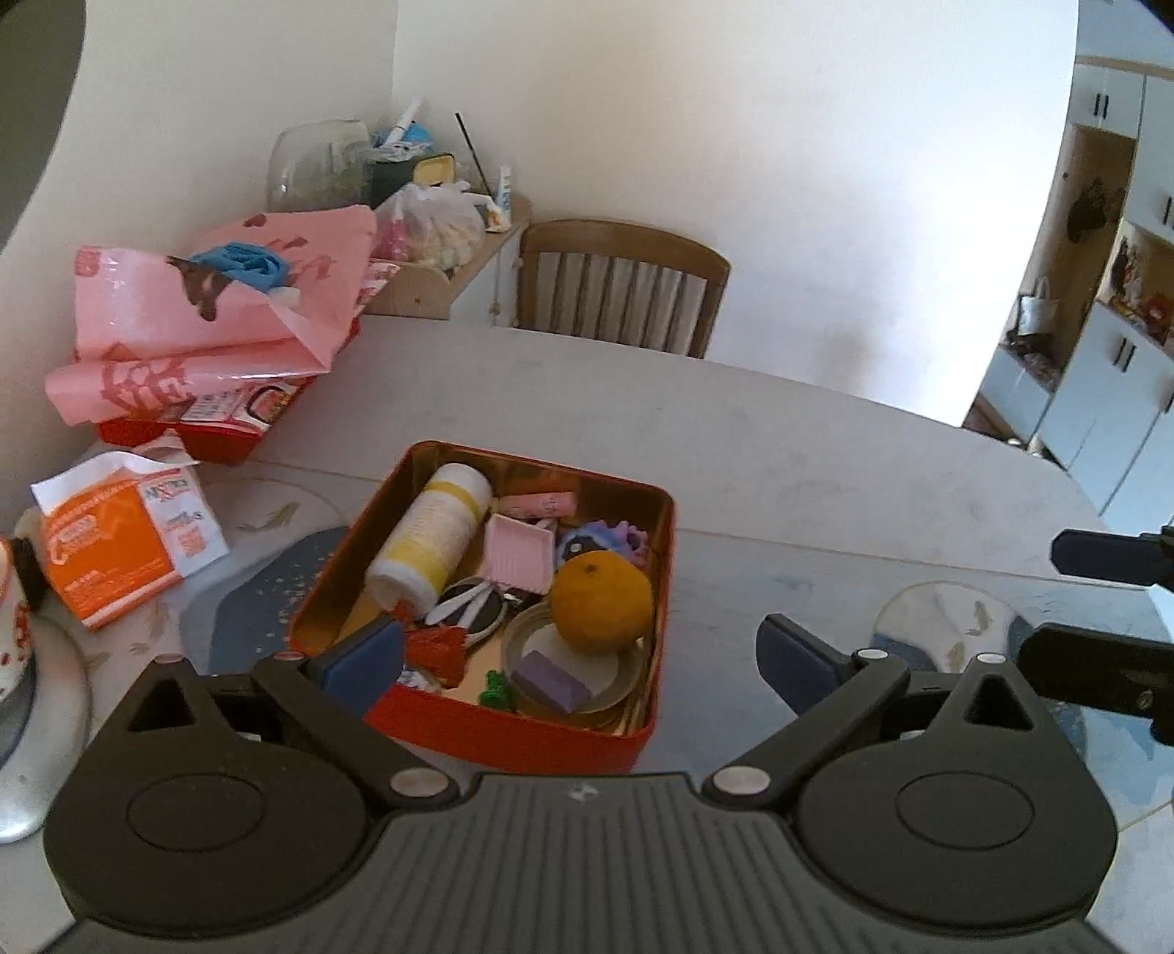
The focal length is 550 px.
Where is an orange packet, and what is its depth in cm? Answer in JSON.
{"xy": [128, 525], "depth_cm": 26.0}
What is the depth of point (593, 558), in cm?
27.8
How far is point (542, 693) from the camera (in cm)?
25.3
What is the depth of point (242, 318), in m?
0.308
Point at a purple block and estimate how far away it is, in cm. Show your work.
Location: (536, 674)
Edges: (519, 662), (580, 707)
Span in pixels = √((580 − 519)² + (707 − 662)²) = 76 px
Real span ≈ 3.7 cm
Distance from the camera = focal length × real span / span in pixels = 550 × 3.7 / 76 = 26.8 cm
